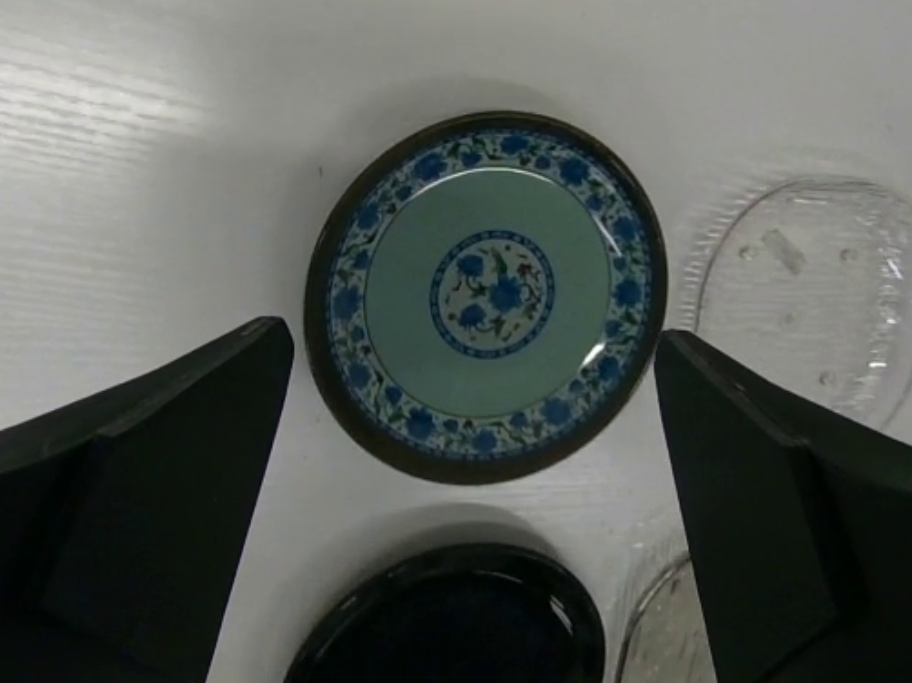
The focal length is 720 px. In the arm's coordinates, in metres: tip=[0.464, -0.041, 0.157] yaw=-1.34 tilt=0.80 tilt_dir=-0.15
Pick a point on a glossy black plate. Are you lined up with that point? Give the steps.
Glossy black plate: at (447, 625)
Where the gripper would land if it went straight down: (362, 254)
Offset right in the picture ≈ 0.034 m
Offset up in the picture ≈ -0.166 m
Picture right, in the arm's axes = (cos(yaw), sin(yaw)) = (cos(-1.34), sin(-1.34)) = (0.229, -0.973)
Picture up, in the arm's axes = (-sin(yaw), cos(yaw)) = (0.973, 0.229)
Move = offset right × picture right + offset up × picture up = 0.034 × (0.229, -0.973) + (-0.166) × (0.973, 0.229) = (-0.154, -0.071) m
Target = tip + move = (0.464, -0.041) + (-0.154, -0.071) = (0.310, -0.112) m
Distance to move = √((-0.154)² + (-0.071)²) = 0.170 m
Lined up (within 0.02 m)? 0.170 ≥ 0.02, so no
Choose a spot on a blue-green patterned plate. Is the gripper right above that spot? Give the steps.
Blue-green patterned plate: at (489, 295)
Where the gripper would land if it went straight down: (362, 254)
Offset right in the picture ≈ 0.052 m
Offset up in the picture ≈ -0.020 m
Picture right, in the arm's axes = (cos(yaw), sin(yaw)) = (cos(-1.34), sin(-1.34)) = (0.229, -0.973)
Picture up, in the arm's axes = (-sin(yaw), cos(yaw)) = (0.973, 0.229)
Move = offset right × picture right + offset up × picture up = 0.052 × (0.229, -0.973) + (-0.020) × (0.973, 0.229) = (-0.008, -0.055) m
Target = tip + move = (0.464, -0.041) + (-0.008, -0.055) = (0.456, -0.096) m
Distance to move = √((-0.008)² + (-0.055)²) = 0.056 m
Lined up (within 0.02 m)? 0.056 ≥ 0.02, so no
